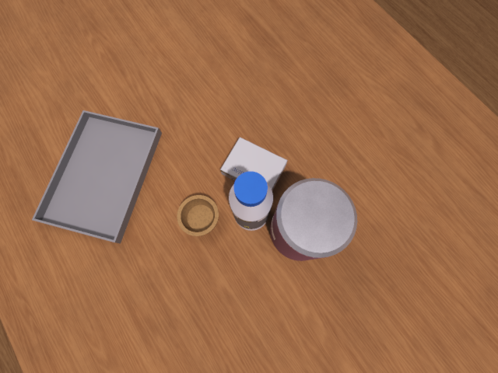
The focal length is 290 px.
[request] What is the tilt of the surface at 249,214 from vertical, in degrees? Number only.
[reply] 21
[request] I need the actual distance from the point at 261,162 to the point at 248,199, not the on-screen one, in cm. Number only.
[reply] 12.8
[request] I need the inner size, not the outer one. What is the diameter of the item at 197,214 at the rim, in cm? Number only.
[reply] 4.2
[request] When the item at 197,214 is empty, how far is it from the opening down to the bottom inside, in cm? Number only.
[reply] 1.7
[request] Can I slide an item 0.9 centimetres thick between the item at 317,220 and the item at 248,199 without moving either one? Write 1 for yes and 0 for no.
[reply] 0
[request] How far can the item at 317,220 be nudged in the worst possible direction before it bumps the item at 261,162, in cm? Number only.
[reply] 2.0
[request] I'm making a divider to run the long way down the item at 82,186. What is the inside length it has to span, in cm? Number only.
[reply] 15.4
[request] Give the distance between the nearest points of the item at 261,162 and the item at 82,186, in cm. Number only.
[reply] 9.9
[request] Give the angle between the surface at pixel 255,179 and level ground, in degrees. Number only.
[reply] 0
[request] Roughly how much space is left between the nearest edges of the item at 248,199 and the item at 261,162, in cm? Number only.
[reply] 0.6
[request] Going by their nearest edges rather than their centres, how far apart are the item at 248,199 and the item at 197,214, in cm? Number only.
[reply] 1.8
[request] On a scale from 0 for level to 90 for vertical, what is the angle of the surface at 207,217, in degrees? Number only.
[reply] 0
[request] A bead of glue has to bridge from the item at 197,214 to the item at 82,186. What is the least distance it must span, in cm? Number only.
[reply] 6.4
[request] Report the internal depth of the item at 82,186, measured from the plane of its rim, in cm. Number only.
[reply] 1.3
